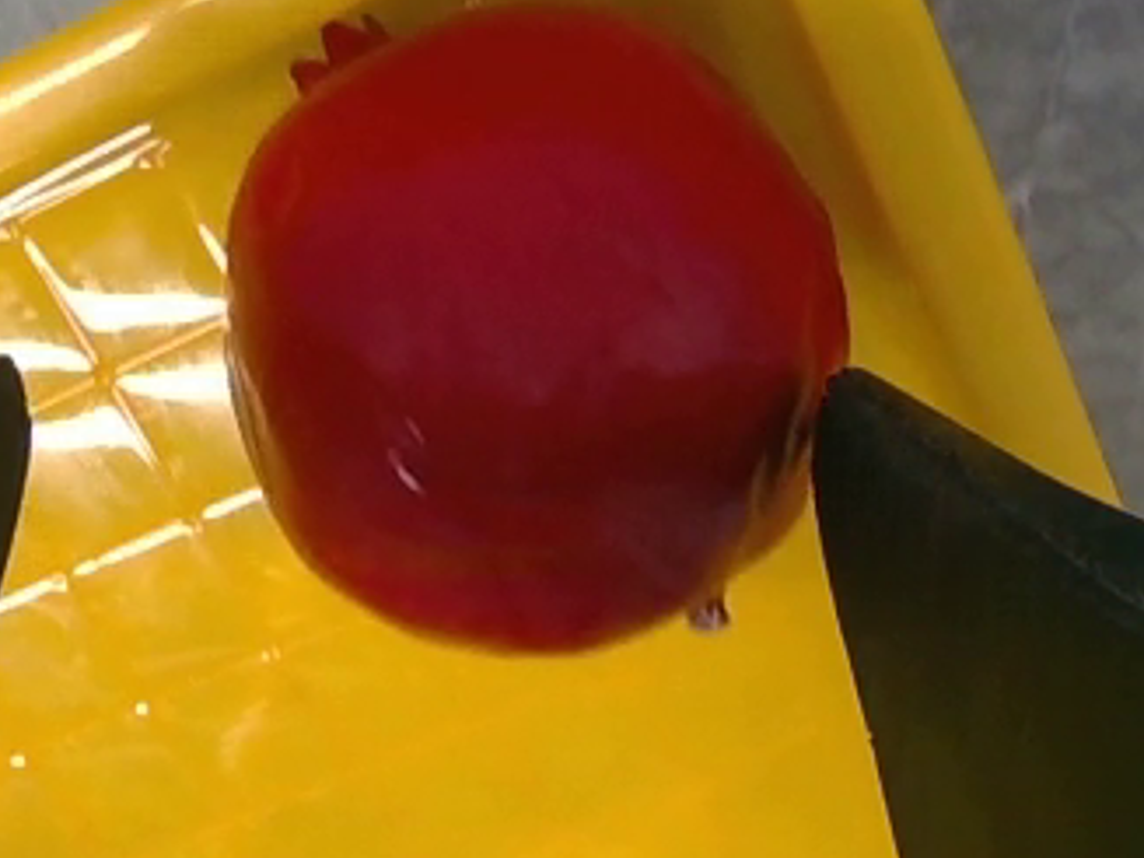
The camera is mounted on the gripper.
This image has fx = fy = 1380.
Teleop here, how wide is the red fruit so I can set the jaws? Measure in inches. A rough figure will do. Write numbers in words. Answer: Three inches.
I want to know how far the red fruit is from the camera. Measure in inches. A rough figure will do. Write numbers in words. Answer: Five inches.
